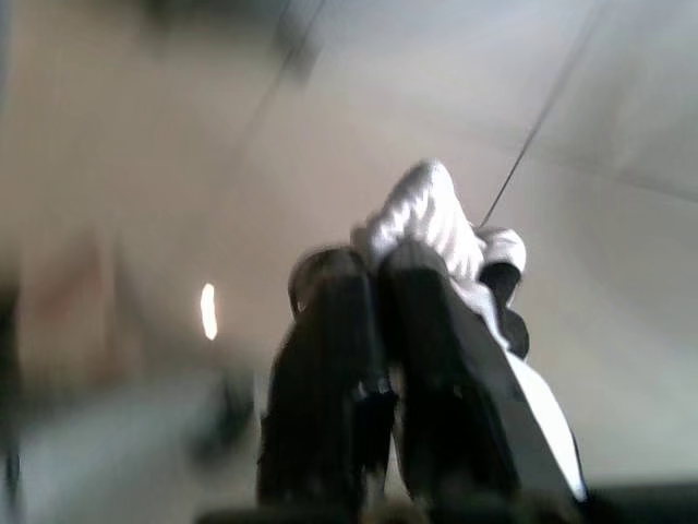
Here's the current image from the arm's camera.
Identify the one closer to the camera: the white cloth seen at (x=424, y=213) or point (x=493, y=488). Point (x=493, y=488)
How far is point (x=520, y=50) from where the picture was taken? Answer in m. 0.739 m
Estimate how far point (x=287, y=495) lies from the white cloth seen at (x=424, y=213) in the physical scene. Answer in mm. 63 mm
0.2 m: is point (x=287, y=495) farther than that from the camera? Nope
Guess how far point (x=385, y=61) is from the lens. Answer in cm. 83.4 cm
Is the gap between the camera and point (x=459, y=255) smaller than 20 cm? Yep
